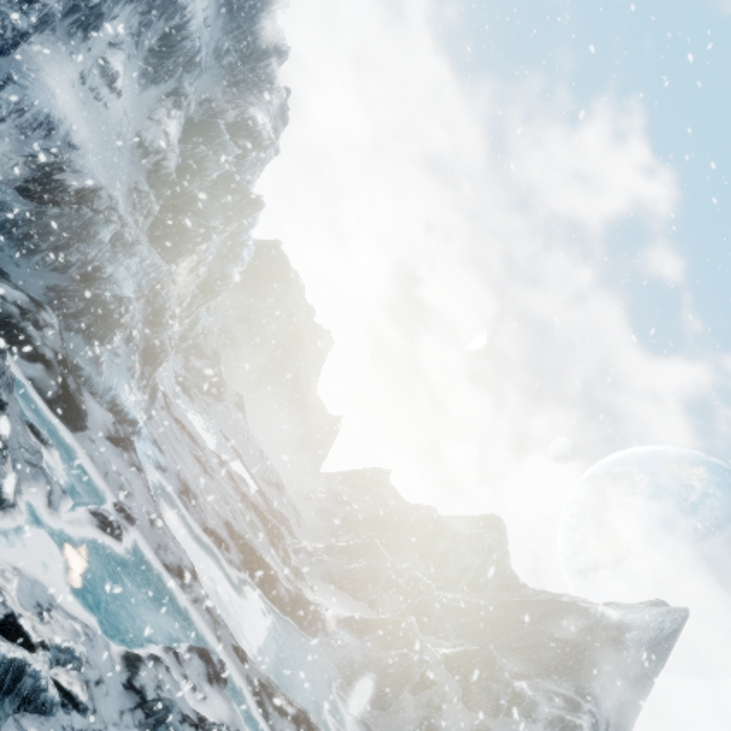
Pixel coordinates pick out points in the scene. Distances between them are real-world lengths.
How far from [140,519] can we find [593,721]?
4751cm

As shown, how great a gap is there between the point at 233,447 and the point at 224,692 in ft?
181

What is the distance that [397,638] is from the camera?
40250mm

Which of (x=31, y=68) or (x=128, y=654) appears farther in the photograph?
(x=31, y=68)

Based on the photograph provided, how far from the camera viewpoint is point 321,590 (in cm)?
4729

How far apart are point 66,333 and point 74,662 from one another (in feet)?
52.7

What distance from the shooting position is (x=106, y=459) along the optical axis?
18.7 m

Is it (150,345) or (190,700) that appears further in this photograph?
(150,345)

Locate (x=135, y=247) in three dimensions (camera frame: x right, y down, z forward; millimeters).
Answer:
(-10584, -5356, 26896)

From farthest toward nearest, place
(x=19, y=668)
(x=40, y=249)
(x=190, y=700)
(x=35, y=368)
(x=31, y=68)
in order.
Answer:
(x=31, y=68), (x=40, y=249), (x=35, y=368), (x=190, y=700), (x=19, y=668)

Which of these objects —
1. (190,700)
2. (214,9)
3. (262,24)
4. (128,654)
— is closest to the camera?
(128,654)

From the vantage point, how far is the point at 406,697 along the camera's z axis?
125 ft

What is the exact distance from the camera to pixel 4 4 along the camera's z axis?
24426 millimetres

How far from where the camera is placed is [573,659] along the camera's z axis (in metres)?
55.2

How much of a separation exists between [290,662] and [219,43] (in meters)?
44.1

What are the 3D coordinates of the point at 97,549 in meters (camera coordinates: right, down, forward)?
(-6.98, 4.87, 14.69)

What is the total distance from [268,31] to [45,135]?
29154mm

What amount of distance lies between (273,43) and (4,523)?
160 feet

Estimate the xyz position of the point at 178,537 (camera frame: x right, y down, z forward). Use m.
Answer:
(-7.54, 7.06, 22.58)

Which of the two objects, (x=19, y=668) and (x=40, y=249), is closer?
(x=19, y=668)

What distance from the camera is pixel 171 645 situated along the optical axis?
15003 mm

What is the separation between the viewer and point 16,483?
482 inches

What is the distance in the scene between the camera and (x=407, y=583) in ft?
191
